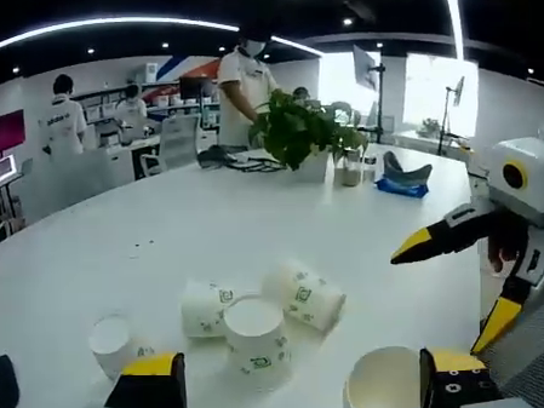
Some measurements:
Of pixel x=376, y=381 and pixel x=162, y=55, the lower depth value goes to pixel x=376, y=381.
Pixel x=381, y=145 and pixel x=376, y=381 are 6.3 ft apart.
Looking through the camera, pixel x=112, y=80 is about 13.1 ft away.
